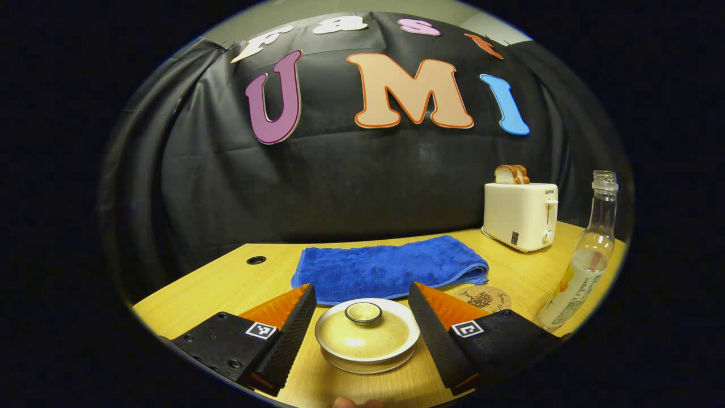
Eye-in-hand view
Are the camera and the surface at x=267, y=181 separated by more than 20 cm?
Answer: yep
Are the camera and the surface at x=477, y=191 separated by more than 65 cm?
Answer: nope
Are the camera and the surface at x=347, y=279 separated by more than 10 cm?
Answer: yep
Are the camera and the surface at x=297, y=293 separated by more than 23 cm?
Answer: nope
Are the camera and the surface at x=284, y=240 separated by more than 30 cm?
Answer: yep
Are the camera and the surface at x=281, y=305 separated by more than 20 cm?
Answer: nope
